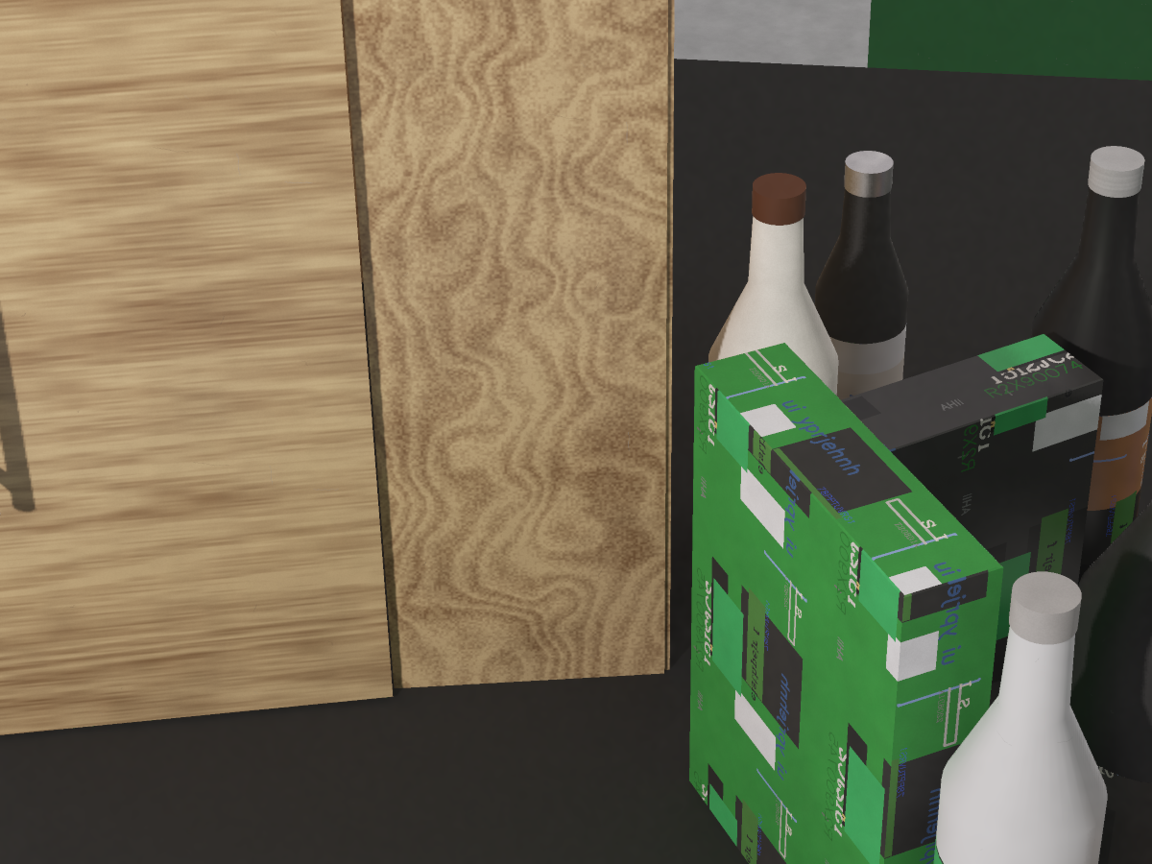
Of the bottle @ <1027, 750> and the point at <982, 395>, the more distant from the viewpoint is the point at <982, 395>.
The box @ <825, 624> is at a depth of 3.9 feet.
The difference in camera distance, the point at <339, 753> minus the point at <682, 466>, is -0.8 feet.
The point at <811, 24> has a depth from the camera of 14.0 feet.
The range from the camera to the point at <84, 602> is 4.7 feet.
